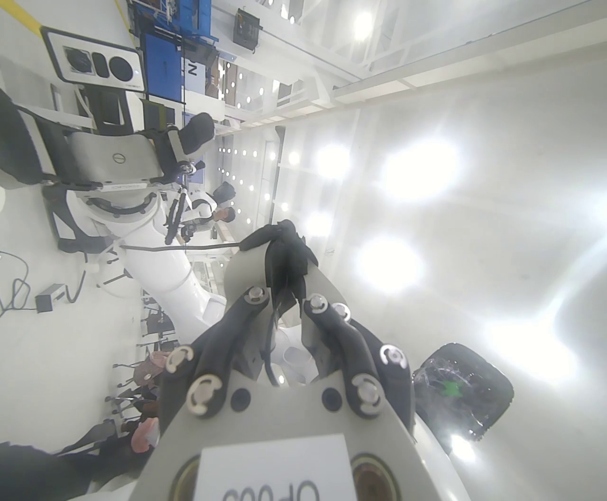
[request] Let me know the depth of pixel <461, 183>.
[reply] 3.09 m.
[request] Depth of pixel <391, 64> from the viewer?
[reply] 4.56 m.
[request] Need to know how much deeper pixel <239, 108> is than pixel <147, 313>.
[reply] 2.23 m.
